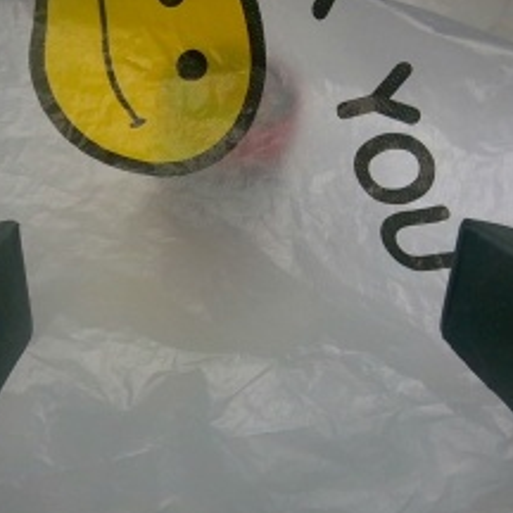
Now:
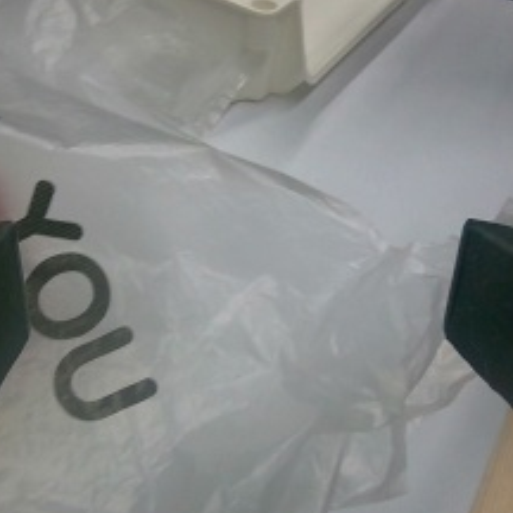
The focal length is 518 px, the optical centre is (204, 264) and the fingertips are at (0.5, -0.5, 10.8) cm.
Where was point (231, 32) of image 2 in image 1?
[492, 4]
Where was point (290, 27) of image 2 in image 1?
out of view
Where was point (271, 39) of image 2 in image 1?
out of view
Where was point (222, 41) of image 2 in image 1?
[480, 12]
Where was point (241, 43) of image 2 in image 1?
[496, 17]
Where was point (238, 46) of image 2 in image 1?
[493, 19]
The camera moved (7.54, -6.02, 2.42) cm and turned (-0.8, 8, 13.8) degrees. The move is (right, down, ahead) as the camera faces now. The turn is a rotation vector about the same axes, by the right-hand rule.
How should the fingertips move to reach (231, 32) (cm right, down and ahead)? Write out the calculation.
Same point in image 1: (492, 4)
Lens distortion: small
With the camera's turn undone = (492, 4) rotated by (0.8, -8, -13.8) degrees = (340, -40)
Disparity in x = 340 - 231 = 109 px
Pixels from centre = 340 - 204 = 136 px
Depth = (focal length * move right - pixels from centre * move ahead) / disparity = (518 * 7.54 - 136 * 2.42) / 109 = (3905.72 - 329.12) / 109 = 3576.6 / 109 = 32.8 cm
Right of the camera = (x - centre x) * depth / focal length = (231 - 204) * 32.8 / 518 = 1.7 cm
Down from the camera = (y - centre y) * depth / focal length = (32 - 264) * 32.8 / 518 = -14.7 cm
Offset = (right, down, depth) - fingertips = (1.7, -14.7, 32.8) - (0.5, -0.5, 10.8) = (1.2, -14.2, 22.0) cm
Between the fingers? no
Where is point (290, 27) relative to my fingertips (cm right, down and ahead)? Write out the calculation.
Same point in image 1: out of view, so can't triangulate
Depth ~ 31.8 cm
Right of the camera ~ 5.3 cm
Down from the camera ~ -14.7 cm
Offset = (right, down, depth) - fingertips = (5.3, -14.7, 31.8) - (0.5, -0.5, 10.8) = (4.8, -14.2, 21.0) cm
Between the fingers? no
